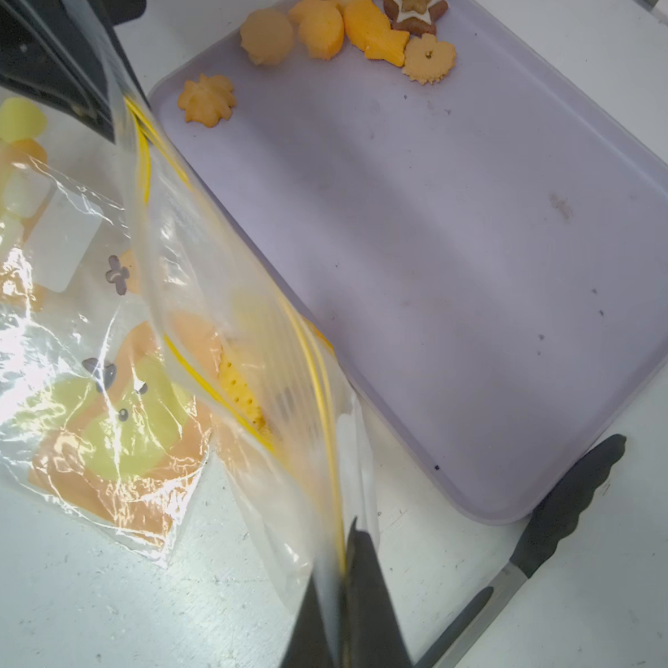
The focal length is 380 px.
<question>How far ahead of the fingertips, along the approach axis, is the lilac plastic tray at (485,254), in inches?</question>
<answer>8.3 inches</answer>
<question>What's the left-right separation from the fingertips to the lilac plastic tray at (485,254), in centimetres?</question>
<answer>Right by 12.6 centimetres</answer>
